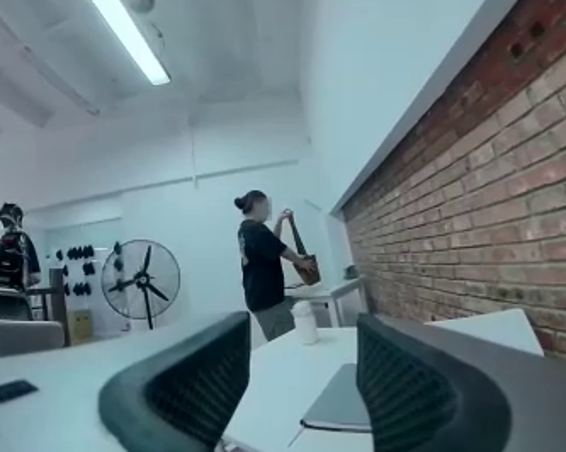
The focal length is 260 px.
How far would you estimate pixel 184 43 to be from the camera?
7.033 feet

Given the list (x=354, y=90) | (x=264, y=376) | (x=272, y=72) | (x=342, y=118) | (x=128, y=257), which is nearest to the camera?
(x=264, y=376)

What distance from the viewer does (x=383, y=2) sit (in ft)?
2.10

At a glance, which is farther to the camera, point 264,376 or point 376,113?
point 376,113

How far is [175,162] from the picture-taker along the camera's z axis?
9.779 feet

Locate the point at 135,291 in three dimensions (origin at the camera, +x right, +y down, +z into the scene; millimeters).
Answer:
(-1533, 706, 2489)

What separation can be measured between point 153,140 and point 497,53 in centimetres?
348.3

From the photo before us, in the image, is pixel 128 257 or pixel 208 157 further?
pixel 208 157

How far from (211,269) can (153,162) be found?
5.019 ft

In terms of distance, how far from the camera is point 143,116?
3.06m

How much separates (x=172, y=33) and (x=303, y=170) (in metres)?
2.04

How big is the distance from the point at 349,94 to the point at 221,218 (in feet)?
6.73

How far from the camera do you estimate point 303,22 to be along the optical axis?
193.9 cm

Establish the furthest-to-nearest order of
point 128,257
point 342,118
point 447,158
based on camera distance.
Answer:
1. point 128,257
2. point 342,118
3. point 447,158

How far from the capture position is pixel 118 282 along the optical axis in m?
2.41

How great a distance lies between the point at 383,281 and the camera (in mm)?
1741

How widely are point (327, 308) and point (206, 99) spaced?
2.90 metres

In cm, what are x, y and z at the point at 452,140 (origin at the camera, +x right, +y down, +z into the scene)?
(56.2, -27.3, 71.0)

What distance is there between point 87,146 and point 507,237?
14.307 ft

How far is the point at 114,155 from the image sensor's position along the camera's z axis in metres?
3.02

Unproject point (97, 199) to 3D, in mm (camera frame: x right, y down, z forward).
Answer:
(-2540, -297, 3106)

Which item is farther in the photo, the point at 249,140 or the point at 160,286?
the point at 249,140

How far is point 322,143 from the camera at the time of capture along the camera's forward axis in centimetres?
229.7
